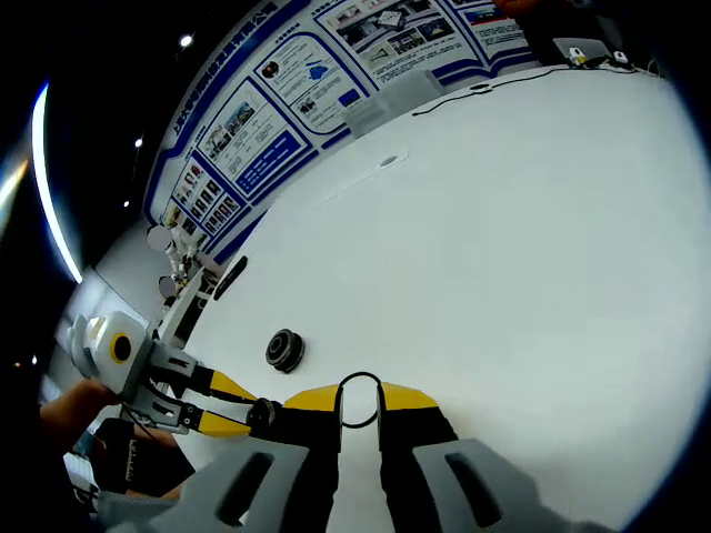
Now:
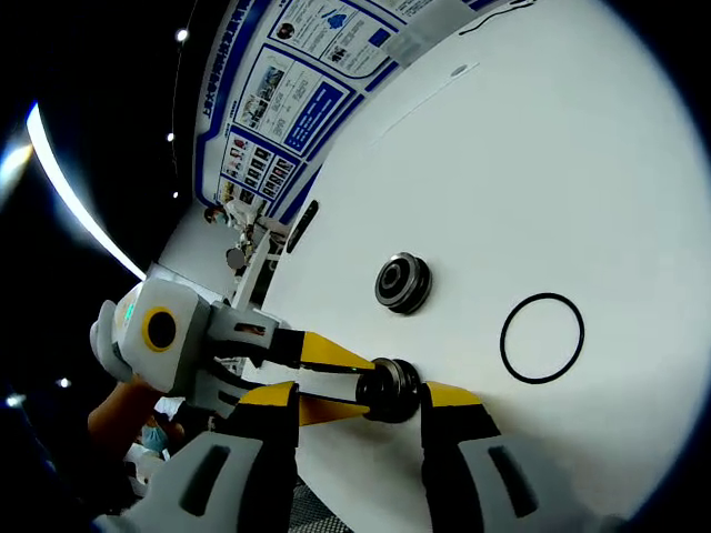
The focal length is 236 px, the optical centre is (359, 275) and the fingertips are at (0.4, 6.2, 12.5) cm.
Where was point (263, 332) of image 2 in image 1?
[187, 366]
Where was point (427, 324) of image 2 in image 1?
[295, 382]
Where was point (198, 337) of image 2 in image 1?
[143, 360]
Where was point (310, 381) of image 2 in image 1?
[215, 405]
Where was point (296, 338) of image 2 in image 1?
[208, 373]
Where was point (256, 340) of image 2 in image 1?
[181, 370]
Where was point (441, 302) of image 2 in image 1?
[306, 368]
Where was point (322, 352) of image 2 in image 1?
[221, 385]
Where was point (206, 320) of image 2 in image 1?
[149, 349]
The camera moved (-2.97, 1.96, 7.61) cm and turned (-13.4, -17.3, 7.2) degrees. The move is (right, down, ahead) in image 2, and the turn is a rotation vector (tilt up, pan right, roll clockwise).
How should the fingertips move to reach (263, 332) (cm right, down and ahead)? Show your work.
Match in image 1: (187, 366)
Lens distortion: too large to triangulate
Depth by eye ≈ 14.6 cm
Right of the camera ≈ -6.5 cm
Down from the camera ≈ 3.9 cm
Offset = (right, down, depth) - fingertips = (-6.5, 3.9, 14.6) - (0.4, 6.2, 12.5) = (-6.9, -2.3, 2.1) cm
Is that point where the fingertips would close? no
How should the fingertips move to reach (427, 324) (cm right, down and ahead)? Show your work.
Match in image 1: (295, 382)
Lens distortion: too large to triangulate
Depth by eye ≈ 14.5 cm
Right of the camera ≈ 4.3 cm
Down from the camera ≈ 3.2 cm
Offset = (right, down, depth) - fingertips = (4.3, 3.2, 14.5) - (0.4, 6.2, 12.5) = (3.9, -3.0, 2.0) cm
Is that point where the fingertips would close? no
